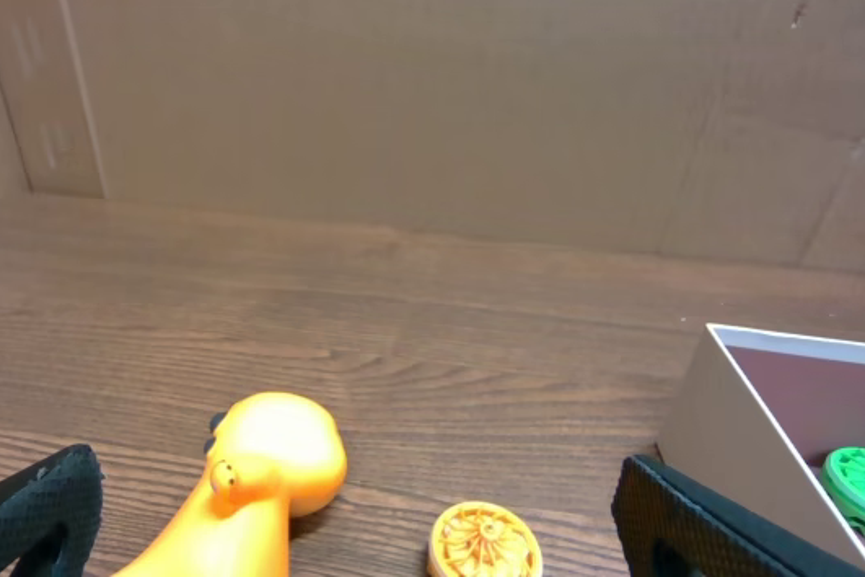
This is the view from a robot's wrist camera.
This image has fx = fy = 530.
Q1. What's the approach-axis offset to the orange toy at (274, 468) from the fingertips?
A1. roughly 0.103 metres

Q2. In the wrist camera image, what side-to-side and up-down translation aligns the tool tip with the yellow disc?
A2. right: 0.057 metres; down: 0.145 metres

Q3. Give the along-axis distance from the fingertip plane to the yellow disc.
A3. roughly 0.101 metres

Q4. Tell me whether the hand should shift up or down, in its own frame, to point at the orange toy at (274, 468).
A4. down

